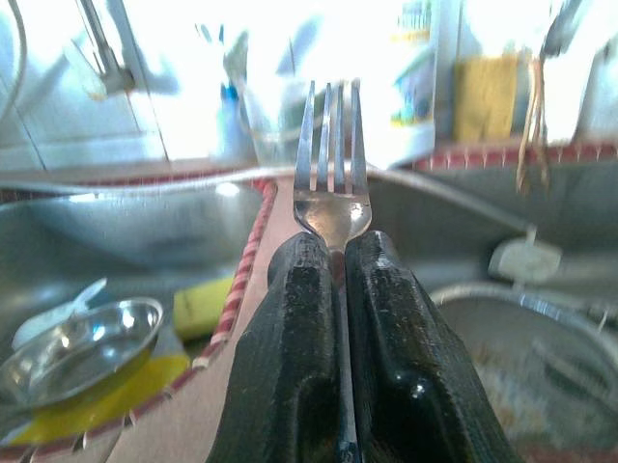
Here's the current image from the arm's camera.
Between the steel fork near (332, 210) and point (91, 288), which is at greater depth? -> point (91, 288)
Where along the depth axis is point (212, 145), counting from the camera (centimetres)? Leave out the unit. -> 45.7
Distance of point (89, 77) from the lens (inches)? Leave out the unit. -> 16.4
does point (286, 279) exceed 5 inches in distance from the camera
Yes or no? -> no
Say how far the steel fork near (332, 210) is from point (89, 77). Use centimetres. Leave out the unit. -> 41.5
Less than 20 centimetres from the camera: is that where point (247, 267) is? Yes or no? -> no
